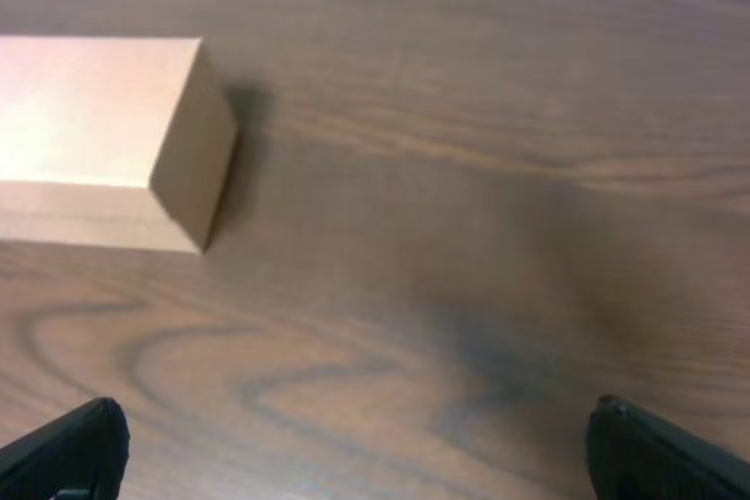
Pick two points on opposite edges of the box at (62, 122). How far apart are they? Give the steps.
True size ≈ 15.5 cm
Endpoints: (55, 241), (68, 39)
Apparent size = sqrt((68 - 55)^2 + (241 - 39)^2) = 202 px
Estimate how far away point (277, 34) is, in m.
0.493
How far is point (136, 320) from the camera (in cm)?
36.5
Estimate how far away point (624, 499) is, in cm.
8.4
